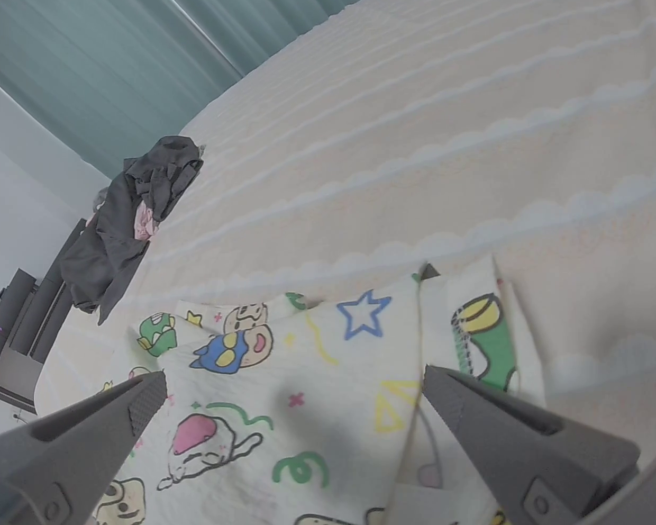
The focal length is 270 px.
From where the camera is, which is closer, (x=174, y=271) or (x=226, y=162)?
(x=174, y=271)

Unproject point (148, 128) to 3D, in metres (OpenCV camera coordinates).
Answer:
(-1.241, -0.934, 1.530)

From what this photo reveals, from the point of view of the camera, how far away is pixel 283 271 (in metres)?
0.21

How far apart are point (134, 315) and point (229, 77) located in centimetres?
148.7

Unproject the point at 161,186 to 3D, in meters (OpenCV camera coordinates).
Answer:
(-0.362, -0.165, 0.516)

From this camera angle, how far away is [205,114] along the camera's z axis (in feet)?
3.43

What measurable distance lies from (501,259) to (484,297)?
0.101 feet

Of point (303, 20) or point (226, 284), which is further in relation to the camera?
point (303, 20)

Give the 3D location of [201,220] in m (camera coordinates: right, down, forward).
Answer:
(-0.181, -0.059, 0.364)

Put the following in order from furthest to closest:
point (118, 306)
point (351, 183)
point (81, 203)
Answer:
1. point (81, 203)
2. point (118, 306)
3. point (351, 183)

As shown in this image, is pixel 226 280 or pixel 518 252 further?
pixel 226 280

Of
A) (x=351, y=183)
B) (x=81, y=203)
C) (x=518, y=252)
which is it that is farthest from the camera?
(x=81, y=203)

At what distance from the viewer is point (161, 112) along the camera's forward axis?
4.700 ft

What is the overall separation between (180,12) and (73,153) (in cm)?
164.3

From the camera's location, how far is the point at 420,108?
22.3 cm

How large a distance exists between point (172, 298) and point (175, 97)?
5.503 feet

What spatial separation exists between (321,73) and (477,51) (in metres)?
0.30

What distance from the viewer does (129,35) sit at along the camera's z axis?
979 millimetres

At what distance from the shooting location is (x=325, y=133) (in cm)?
29.4

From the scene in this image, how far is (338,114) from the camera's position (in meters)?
0.30

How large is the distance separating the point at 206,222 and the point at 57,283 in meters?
2.19

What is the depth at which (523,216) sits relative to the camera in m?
0.13

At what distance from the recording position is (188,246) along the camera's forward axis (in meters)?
0.34
